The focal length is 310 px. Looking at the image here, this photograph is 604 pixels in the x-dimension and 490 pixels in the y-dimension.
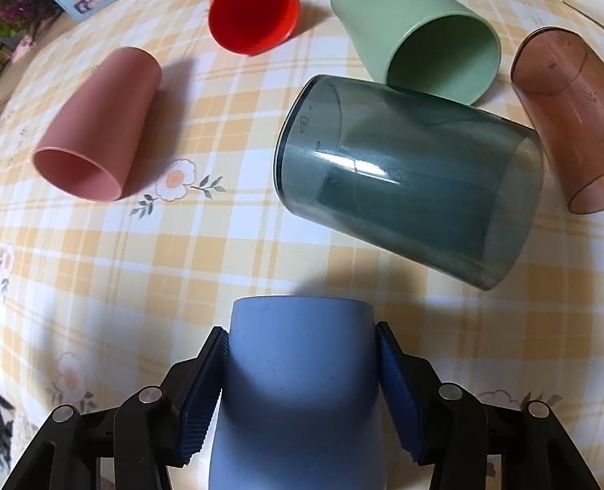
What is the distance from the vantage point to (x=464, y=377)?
4.90 inches

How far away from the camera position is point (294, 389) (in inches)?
3.38

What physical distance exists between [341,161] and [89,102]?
16.4 centimetres

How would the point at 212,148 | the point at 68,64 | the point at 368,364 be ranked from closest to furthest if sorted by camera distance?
the point at 368,364 → the point at 212,148 → the point at 68,64

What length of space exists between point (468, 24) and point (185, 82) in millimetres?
202

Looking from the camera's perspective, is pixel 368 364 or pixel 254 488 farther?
pixel 368 364

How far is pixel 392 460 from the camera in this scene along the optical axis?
4.75 inches

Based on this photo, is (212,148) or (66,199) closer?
(212,148)

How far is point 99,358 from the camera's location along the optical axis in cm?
16.7

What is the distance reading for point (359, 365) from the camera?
9.3 centimetres

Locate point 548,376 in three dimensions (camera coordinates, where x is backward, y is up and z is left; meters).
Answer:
(-0.113, -0.065, -0.127)

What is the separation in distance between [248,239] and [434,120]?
0.110 m

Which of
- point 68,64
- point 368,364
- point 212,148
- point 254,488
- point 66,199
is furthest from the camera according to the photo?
point 68,64

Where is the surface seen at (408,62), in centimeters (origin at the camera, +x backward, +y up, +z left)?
(-16.1, 11.3, -6.5)

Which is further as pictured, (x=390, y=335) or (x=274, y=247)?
(x=274, y=247)

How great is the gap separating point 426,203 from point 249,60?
18.3 cm

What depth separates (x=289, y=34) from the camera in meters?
0.196

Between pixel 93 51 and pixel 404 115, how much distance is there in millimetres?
423

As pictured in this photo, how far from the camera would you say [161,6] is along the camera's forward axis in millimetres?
276

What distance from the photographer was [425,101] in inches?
3.82

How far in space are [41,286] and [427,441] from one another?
0.940 feet

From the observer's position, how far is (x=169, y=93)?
213 mm

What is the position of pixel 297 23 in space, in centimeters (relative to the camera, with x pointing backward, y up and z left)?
(-20.6, 17.8, 0.3)
